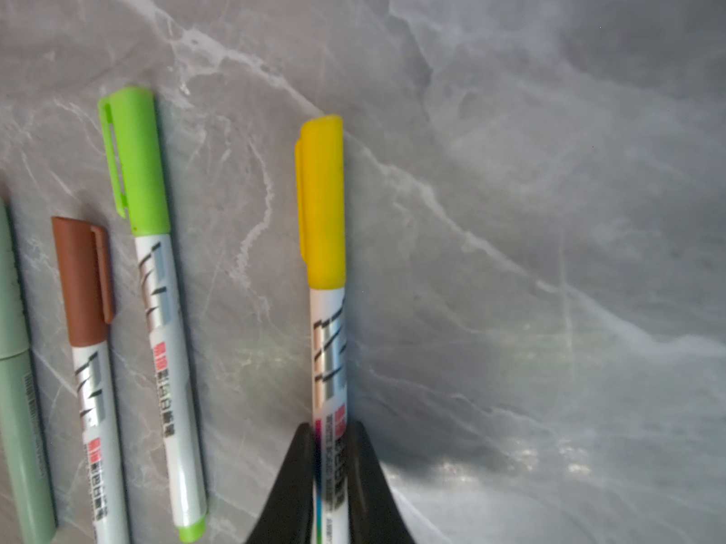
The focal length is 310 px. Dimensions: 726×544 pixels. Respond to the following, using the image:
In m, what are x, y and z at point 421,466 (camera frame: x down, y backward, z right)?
(0.056, -0.098, 0.017)

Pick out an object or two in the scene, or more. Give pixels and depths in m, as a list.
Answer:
- yellow-capped white marker pen [323, 282]: 0.084 m

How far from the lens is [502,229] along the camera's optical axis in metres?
0.086

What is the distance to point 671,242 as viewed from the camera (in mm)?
82

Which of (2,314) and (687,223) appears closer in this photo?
(687,223)

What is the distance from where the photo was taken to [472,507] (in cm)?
9.7

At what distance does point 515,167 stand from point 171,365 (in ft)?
0.381

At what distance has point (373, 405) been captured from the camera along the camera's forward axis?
0.097 meters

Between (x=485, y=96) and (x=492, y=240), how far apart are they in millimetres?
35

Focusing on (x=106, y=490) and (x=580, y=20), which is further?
(x=106, y=490)

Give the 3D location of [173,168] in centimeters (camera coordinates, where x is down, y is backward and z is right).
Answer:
(-3.2, -9.4, -6.3)

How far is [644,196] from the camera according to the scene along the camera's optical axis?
3.19 inches

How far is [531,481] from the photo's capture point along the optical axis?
0.094m

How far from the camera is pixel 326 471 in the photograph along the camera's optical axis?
8.9 cm

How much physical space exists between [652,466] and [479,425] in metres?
0.042

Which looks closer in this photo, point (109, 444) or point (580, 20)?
point (580, 20)

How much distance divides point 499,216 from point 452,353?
0.038 metres

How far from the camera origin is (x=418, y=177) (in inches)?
3.40
